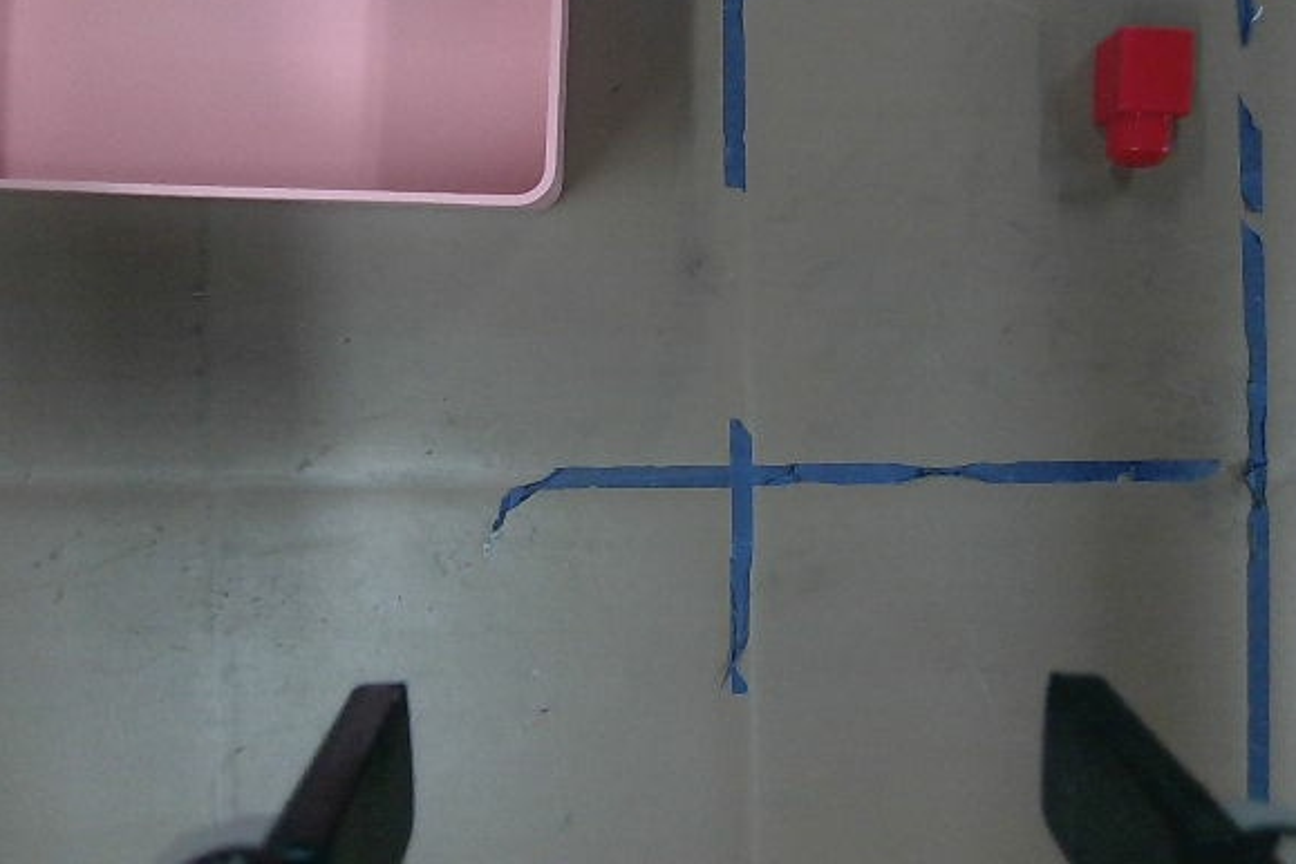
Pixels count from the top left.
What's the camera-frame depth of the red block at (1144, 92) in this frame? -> About 450 mm.
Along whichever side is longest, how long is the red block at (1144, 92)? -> About 60 mm.
